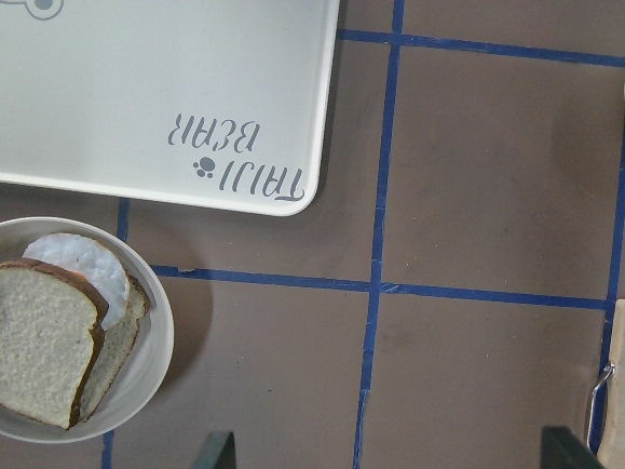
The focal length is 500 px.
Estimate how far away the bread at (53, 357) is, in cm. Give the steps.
Physical size: about 13.6 cm
Endpoints: (53, 266), (53, 424)
Size in pixels = 424 - 266 = 158 px
Depth = focal length * physical size / size in pixels = 500 * 13.6 / 158 = 43.0 cm
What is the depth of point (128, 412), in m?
0.459
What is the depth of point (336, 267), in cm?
48.6
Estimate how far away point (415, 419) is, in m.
0.496
